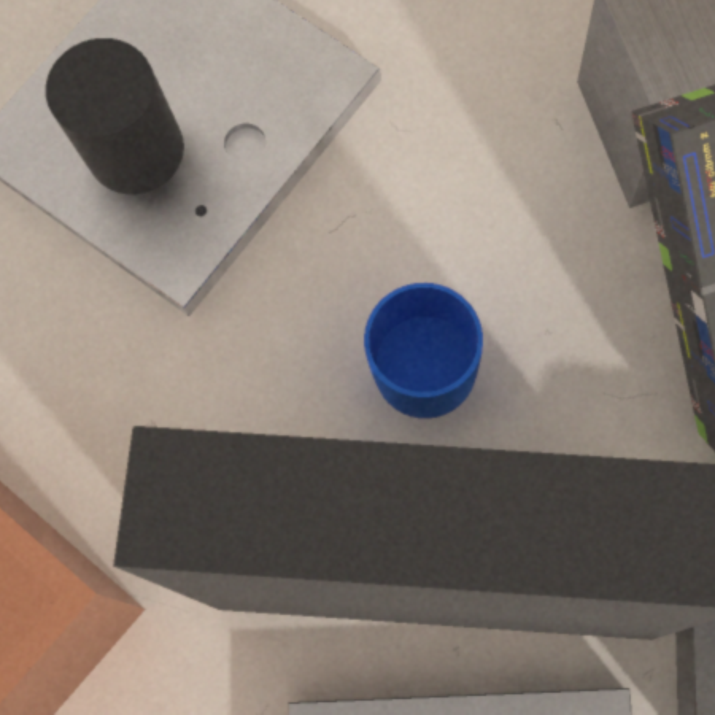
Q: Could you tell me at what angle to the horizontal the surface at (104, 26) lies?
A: 0°
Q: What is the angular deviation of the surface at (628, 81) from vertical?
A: 0°
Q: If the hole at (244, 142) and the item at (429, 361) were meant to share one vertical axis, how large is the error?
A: 4.1 inches
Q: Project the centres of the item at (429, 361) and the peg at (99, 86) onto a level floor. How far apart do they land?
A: 5.1 inches
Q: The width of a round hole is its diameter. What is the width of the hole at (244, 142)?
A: 0.6 inches
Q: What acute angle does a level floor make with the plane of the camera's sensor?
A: 16°
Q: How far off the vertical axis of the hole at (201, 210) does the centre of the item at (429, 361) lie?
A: 3.8 inches
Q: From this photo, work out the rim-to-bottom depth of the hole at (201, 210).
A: 0.3 inches
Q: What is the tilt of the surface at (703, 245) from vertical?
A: 51°
